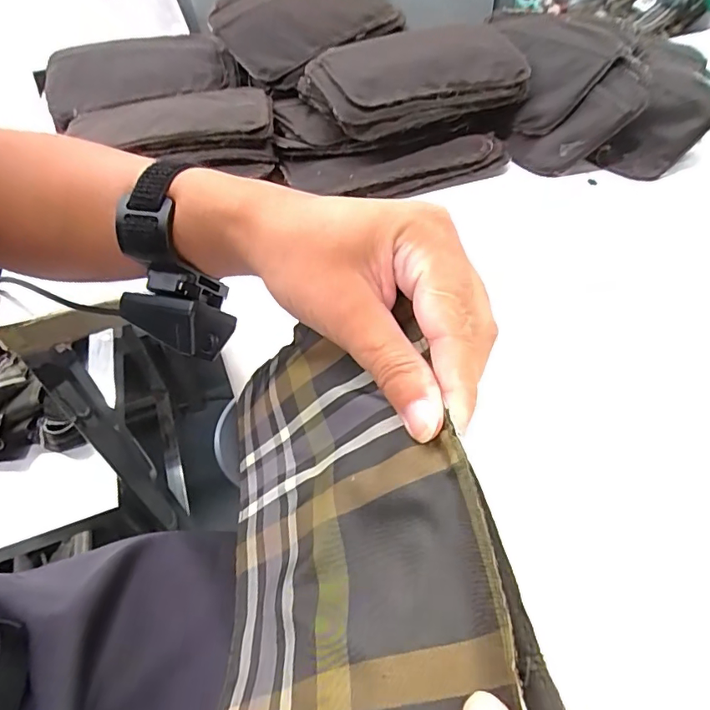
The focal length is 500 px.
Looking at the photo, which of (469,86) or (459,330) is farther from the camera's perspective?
(469,86)

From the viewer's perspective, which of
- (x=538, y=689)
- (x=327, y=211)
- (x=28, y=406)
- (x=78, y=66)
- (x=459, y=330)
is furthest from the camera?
(x=28, y=406)

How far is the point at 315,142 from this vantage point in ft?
1.588

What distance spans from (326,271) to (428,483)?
9.2cm

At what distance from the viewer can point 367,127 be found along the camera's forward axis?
450 millimetres

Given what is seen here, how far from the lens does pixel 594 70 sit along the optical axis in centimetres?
48.9

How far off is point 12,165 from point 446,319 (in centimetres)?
26.9

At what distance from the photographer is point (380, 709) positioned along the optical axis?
15.6 centimetres

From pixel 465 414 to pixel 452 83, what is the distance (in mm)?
395

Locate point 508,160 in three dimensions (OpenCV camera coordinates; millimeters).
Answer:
(148, -187, 481)

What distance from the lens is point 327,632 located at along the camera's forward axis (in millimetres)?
180

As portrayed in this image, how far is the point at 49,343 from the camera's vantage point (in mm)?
431

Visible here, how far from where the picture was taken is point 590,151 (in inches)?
18.62

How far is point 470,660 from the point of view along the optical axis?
0.156 metres

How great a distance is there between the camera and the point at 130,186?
0.262 metres

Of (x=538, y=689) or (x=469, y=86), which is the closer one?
(x=538, y=689)

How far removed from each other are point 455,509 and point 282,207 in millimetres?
147

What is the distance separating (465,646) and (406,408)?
0.082 metres

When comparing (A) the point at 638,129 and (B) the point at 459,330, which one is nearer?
(B) the point at 459,330

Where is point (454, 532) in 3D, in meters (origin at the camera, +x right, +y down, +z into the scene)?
(0.035, 0.062, 0.174)

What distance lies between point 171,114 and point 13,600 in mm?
424

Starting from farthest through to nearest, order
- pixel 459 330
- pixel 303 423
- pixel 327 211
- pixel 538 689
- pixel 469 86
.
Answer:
1. pixel 469 86
2. pixel 303 423
3. pixel 327 211
4. pixel 459 330
5. pixel 538 689

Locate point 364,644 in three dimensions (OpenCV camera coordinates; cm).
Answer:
(0.3, 9.9, 17.0)
